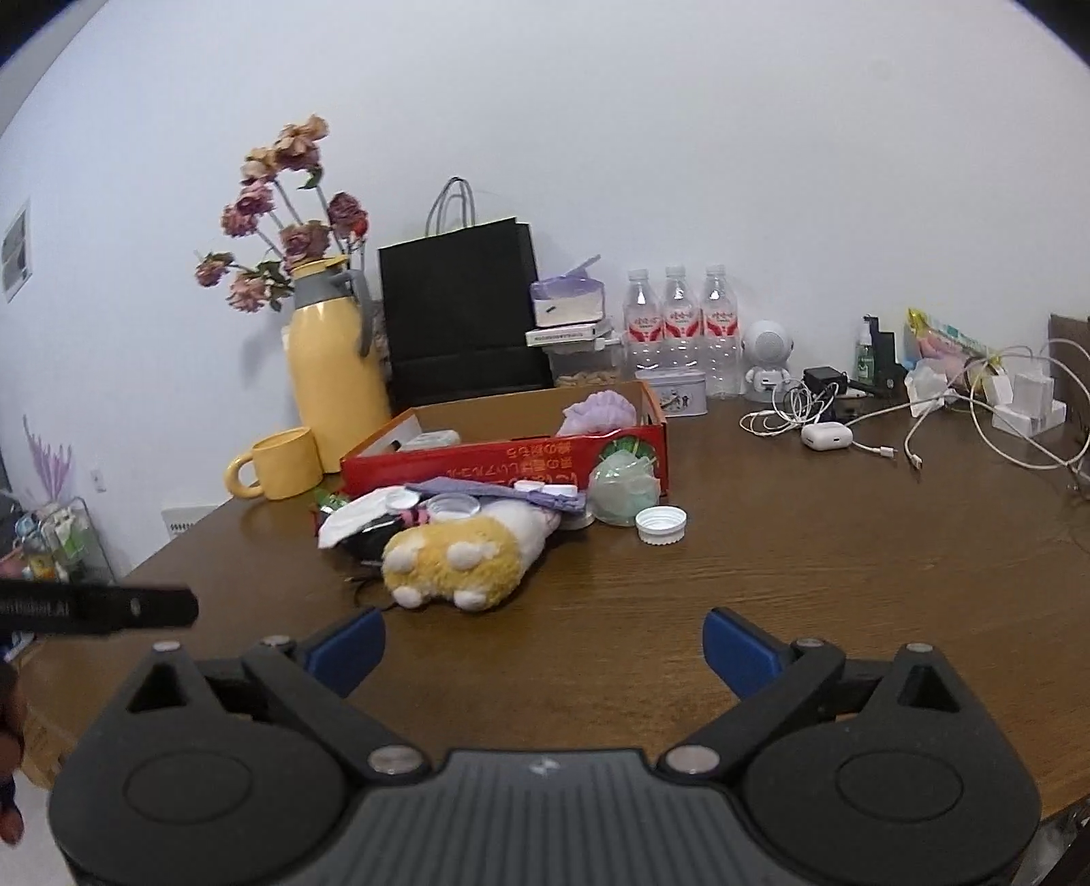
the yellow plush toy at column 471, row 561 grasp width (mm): 62
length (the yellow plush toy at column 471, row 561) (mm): 122
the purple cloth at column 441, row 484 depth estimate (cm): 43.0
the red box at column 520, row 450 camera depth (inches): 18.1
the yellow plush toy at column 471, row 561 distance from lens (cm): 31.9
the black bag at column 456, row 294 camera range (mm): 733
